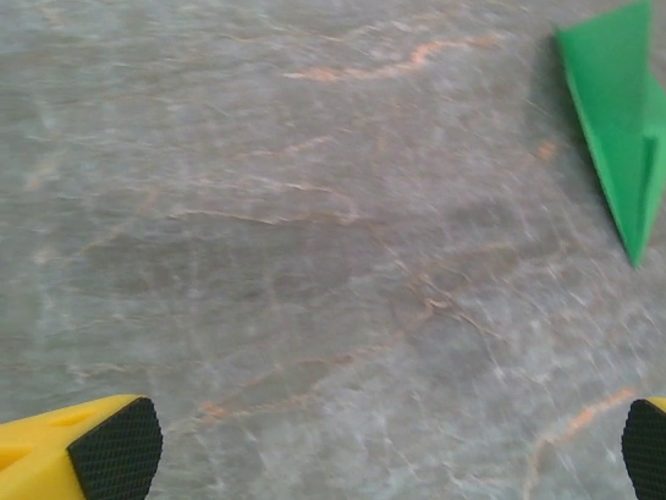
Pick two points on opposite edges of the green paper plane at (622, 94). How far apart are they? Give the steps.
Physical span ≈ 15.2 cm
Edge pixels: (602, 15), (655, 216)
Span in pixels = sqrt((655 - 602)^2 + (216 - 15)^2) = 208 px
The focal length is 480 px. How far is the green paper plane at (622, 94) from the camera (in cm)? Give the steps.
Distance = focal length * physical span / span in pixels = 480 * 15.2 / 208 = 35.1 cm
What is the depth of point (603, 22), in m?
0.348
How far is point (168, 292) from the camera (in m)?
0.232
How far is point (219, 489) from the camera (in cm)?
20.7
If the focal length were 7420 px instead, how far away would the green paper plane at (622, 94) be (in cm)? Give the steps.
Distance = focal length * physical span / span in pixels = 7420 * 15.2 / 208 = 542.2 cm
